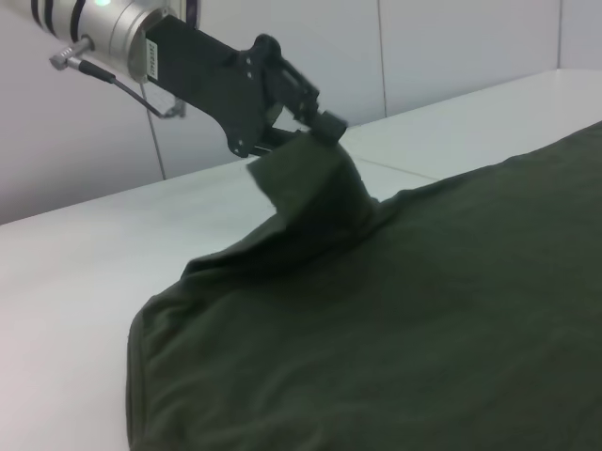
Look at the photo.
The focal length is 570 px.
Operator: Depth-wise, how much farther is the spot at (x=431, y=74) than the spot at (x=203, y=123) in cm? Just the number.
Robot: 16.5
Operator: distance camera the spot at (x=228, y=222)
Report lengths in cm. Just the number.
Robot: 59.1
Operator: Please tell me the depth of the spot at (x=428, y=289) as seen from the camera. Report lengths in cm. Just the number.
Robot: 40.3
